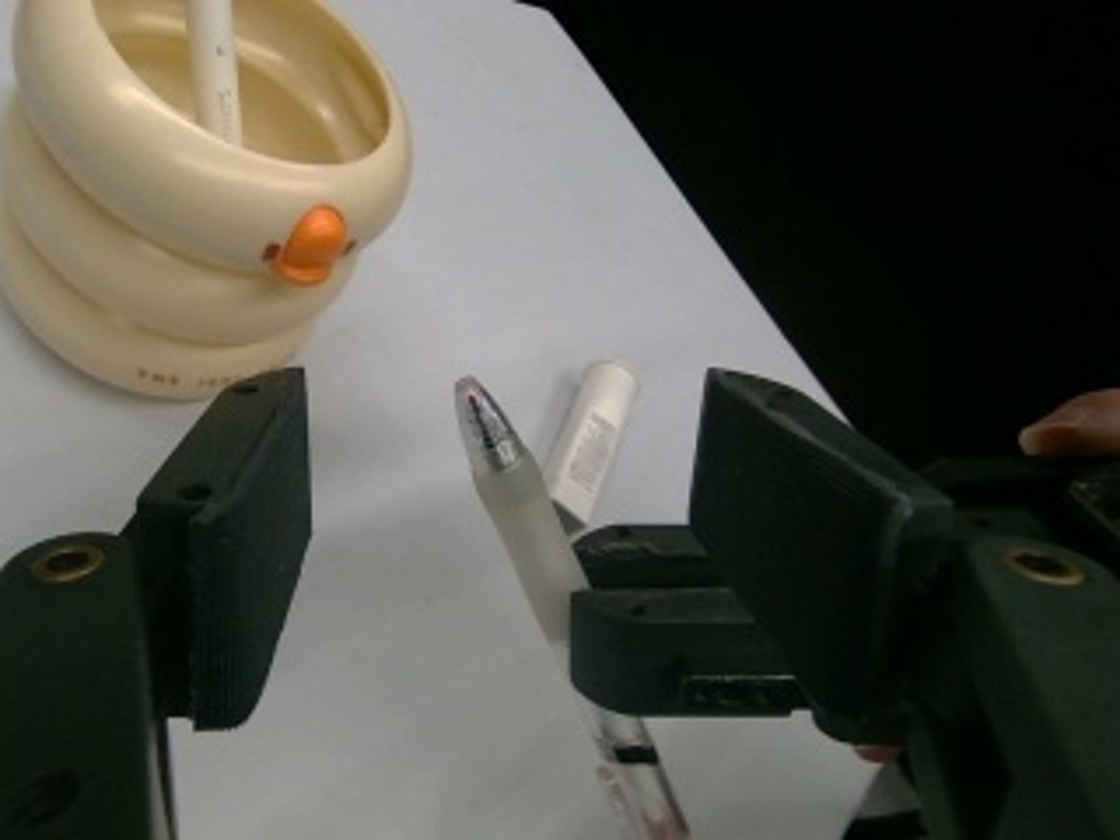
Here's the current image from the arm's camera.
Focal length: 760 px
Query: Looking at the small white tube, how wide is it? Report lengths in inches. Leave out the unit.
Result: 1.0
